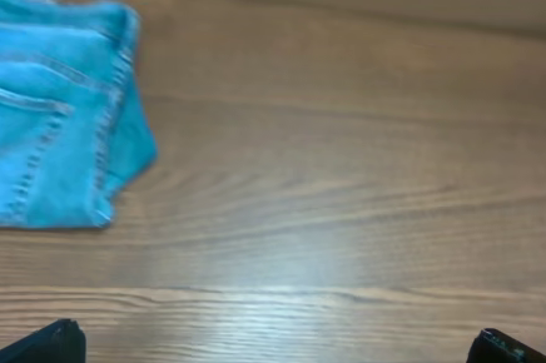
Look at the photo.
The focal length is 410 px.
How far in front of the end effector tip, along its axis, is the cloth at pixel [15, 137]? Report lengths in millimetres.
277 mm
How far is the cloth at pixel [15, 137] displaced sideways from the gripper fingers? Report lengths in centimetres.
left 23.6 cm
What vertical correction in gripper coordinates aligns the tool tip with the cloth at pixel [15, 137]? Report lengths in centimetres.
down 3.7 cm
